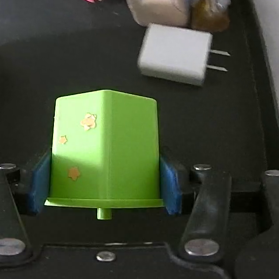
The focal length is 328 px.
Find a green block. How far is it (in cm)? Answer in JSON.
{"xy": [105, 140], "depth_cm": 11.6}
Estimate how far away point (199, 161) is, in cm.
19.8
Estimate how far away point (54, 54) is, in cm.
25.4
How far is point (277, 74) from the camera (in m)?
0.205
